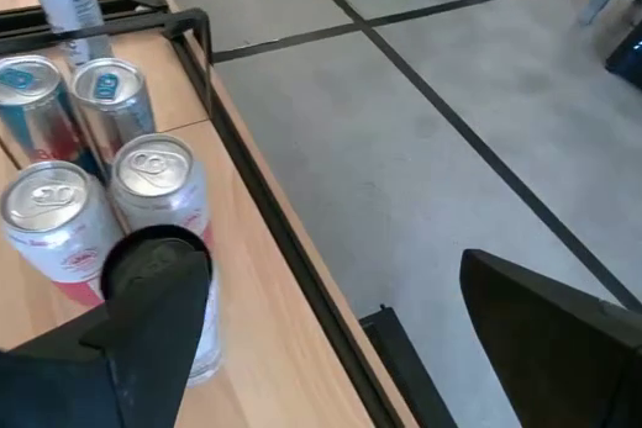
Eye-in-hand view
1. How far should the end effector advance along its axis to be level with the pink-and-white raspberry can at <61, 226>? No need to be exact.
About 12 cm.
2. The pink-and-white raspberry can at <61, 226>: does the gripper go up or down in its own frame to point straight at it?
In the gripper frame, the vertical direction toward the pink-and-white raspberry can at <61, 226> is down.
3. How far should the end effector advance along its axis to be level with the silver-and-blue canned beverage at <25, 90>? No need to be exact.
About 19 cm.
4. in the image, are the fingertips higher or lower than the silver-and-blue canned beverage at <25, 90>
In the image, the fingertips appear lower than the silver-and-blue canned beverage at <25, 90>.
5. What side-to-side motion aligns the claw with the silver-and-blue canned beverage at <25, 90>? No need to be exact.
Roughly 20 cm left for the silver-and-blue canned beverage at <25, 90>.
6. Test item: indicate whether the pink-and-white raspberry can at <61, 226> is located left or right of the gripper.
Should be left.
